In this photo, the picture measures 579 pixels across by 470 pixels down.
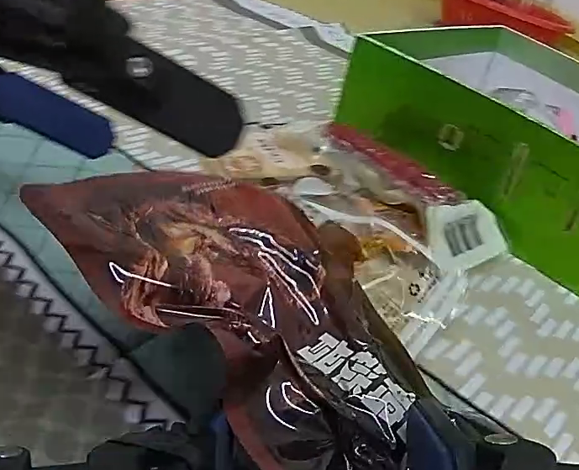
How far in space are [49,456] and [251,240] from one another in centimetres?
8.6

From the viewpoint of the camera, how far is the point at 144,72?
144 millimetres

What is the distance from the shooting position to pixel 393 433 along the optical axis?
13.3cm

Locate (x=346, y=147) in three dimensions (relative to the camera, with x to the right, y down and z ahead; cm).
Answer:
(2.8, -4.3, 30.8)

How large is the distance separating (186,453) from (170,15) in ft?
1.671

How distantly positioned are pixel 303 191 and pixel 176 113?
0.140 metres

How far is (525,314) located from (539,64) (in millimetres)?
276

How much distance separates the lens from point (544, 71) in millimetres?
463

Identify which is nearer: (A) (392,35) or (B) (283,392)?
(B) (283,392)

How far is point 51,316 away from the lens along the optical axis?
21.2cm

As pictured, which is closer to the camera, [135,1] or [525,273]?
[525,273]

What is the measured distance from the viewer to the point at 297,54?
0.512 m

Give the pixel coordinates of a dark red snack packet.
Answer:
(271,318)

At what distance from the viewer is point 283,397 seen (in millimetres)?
141

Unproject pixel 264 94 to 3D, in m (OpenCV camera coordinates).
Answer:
(-0.017, -0.095, 0.418)

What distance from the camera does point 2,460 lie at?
0.272ft

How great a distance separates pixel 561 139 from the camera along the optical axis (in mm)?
272

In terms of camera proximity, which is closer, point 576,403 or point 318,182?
point 576,403
